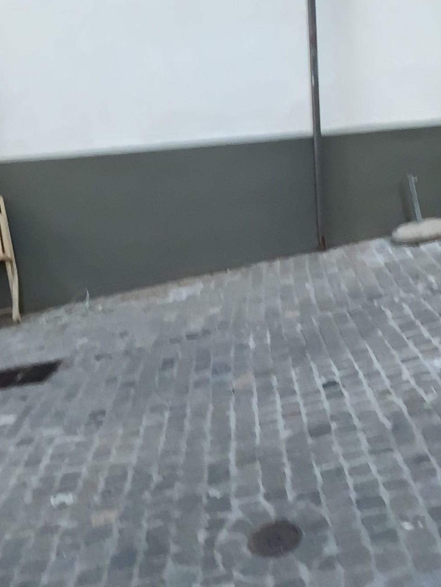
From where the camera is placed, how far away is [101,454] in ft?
10.8

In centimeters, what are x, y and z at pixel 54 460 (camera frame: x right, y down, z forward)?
(-76, 76, 333)

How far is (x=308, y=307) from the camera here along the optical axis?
465 cm

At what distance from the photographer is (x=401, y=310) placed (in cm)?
415

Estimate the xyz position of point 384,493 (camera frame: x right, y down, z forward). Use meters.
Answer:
(0.56, 0.68, 2.48)

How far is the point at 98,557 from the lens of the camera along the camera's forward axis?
2.52 metres

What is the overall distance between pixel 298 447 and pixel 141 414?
98 centimetres

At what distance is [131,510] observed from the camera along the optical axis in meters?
2.76

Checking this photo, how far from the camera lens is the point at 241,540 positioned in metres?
2.43

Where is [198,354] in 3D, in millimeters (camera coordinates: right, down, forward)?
(-135, 362, 4304)

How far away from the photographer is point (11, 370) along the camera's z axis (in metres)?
4.83

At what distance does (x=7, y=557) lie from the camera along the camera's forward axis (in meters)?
2.65

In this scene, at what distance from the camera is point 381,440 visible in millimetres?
2813
